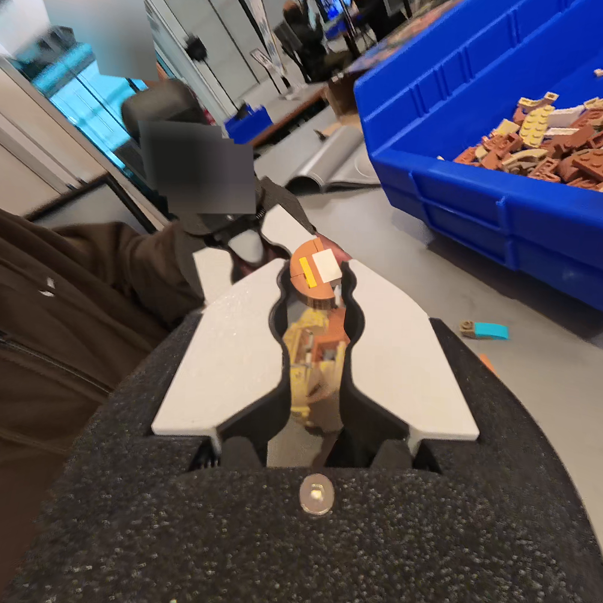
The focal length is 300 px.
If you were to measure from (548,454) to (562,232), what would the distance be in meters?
0.102

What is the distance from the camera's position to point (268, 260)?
0.275 meters

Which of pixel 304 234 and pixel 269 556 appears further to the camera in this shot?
pixel 304 234

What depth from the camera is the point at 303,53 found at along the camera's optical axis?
10.596 feet

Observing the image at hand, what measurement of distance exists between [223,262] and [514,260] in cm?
18.7

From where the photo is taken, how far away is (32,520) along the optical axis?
189 mm

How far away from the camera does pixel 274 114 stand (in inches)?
78.41

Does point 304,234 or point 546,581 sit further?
point 304,234

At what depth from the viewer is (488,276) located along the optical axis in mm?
202

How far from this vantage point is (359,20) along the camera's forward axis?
2486 mm

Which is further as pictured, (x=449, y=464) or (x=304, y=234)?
(x=304, y=234)

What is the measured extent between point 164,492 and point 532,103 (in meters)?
0.349

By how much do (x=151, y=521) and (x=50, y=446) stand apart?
236 mm

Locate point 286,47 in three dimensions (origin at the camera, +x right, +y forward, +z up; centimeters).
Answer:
(-16.7, 324.3, 288.6)

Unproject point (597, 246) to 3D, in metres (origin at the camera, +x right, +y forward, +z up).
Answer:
(0.112, 0.107, 0.021)

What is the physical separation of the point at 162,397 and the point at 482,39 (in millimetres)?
321

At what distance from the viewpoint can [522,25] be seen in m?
0.218

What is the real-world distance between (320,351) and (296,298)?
11.5 centimetres

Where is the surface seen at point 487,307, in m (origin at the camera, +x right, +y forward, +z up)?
(0.120, 0.188, -0.002)

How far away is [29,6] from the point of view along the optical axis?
3047mm

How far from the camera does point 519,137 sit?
207 millimetres
